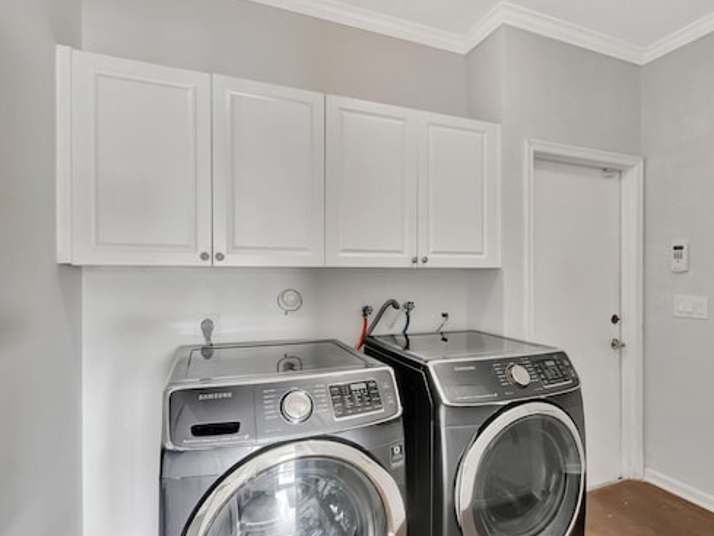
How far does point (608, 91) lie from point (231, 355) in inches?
103

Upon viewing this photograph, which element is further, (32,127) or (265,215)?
(265,215)

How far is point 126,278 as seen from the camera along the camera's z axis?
5.85 feet

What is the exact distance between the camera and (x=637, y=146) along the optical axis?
8.23 ft

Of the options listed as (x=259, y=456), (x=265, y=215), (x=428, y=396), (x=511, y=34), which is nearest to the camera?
(x=259, y=456)

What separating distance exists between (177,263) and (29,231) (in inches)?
17.4

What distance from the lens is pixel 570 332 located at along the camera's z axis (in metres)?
2.37

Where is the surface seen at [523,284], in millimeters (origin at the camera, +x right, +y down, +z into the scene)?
(911, 91, 2135)

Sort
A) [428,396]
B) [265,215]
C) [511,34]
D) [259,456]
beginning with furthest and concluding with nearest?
[511,34] → [265,215] → [428,396] → [259,456]

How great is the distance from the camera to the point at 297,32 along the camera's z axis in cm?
209

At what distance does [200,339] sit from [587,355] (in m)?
2.24

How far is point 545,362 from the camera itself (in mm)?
1572

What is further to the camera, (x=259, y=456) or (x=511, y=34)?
(x=511, y=34)

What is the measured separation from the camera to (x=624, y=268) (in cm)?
251

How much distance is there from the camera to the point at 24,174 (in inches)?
48.1

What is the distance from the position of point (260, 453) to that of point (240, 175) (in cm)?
105

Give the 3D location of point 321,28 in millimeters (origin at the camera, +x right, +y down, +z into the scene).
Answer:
(-177, -1244, 2141)

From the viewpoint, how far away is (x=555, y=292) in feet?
7.70

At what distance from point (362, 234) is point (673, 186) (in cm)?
197

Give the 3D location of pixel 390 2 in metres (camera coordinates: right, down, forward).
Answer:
(0.18, -1.37, 2.12)

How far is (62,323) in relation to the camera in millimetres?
1489

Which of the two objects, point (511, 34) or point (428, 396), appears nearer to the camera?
point (428, 396)

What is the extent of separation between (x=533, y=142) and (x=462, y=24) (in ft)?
2.59
